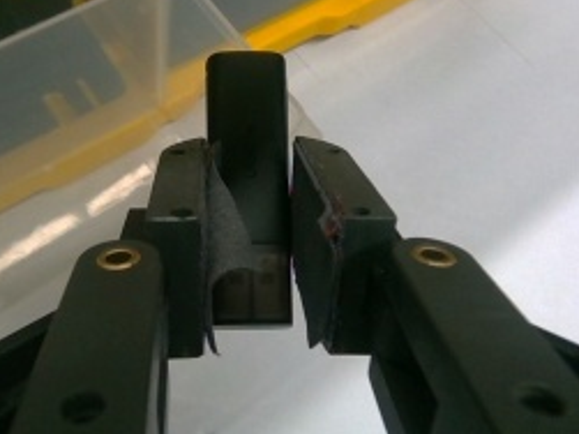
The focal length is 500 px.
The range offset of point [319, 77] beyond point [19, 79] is 13 centimeters.
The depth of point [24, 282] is 20 centimeters.
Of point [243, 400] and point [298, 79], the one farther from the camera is point [298, 79].
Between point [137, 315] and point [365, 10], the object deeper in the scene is point [365, 10].
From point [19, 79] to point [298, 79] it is 16 centimeters.
